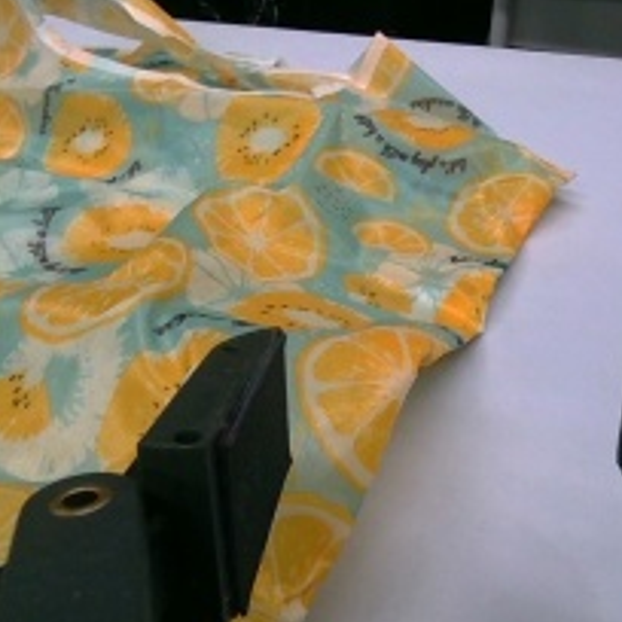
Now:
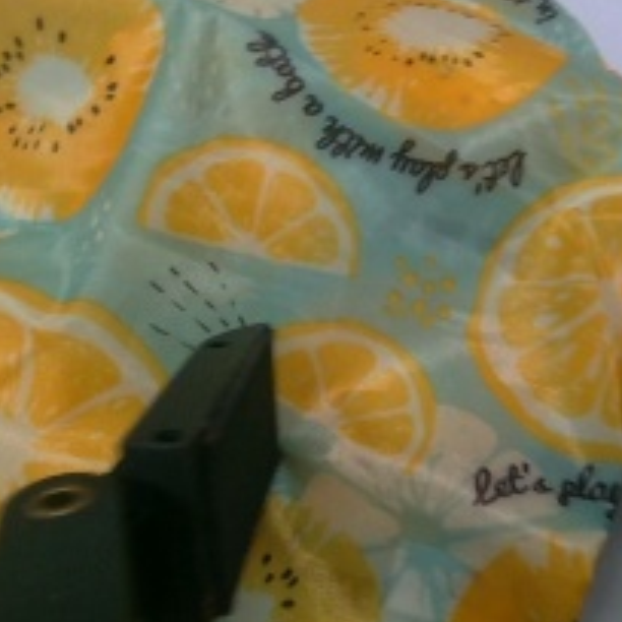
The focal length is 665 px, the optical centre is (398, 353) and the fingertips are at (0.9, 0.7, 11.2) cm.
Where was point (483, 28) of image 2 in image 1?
[447, 123]
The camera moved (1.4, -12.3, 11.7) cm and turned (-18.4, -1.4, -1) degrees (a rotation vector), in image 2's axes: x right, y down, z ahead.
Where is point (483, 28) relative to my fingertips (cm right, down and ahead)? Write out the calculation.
In image 1: (447, 123)
Lens distortion: small
With the camera's turn undone = (447, 123) rotated by (18.4, 1.4, 1) degrees = (481, -157)
Shift in y = -157 − 28 = -185 px
Pixels from centre = -157 − 353 = -510 px
Depth = (focal length × move down − pixels from centre × move ahead) / shift = (665 × (-12.3) − (-510) × 11.7) / (-185) = (-8179.5 − (-5967)) / (-185) = -2212.5 / (-185) = 12.0 cm
Right of the camera = (x − centre x) × depth / focal length = (483 − 398) × 12.0 / 665 = 1.5 cm
Down from the camera = (y − centre y) × depth / focal length = (28 − 353) × 12.0 / 665 = -5.9 cm
From the fingertips = (right, down, depth) − fingertips = (1.5, -5.9, 12.0) − (0.9, 0.7, 11.2) = (0.6, -6.6, 0.8) cm
If I closed now, would that point be between the fingertips? no
